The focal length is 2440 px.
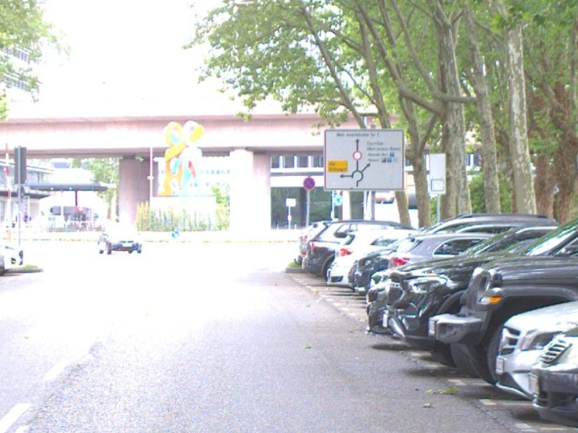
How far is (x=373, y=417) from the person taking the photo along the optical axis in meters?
19.6

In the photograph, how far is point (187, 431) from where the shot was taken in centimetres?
1827

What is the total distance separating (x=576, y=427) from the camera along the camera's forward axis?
16763 millimetres

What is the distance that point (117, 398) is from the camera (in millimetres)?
21349

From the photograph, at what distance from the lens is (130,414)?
1969 cm

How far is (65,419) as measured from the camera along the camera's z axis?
19.0 m

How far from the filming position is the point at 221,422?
62.4 feet

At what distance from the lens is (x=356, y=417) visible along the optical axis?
19.6 m

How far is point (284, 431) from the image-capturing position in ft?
60.1
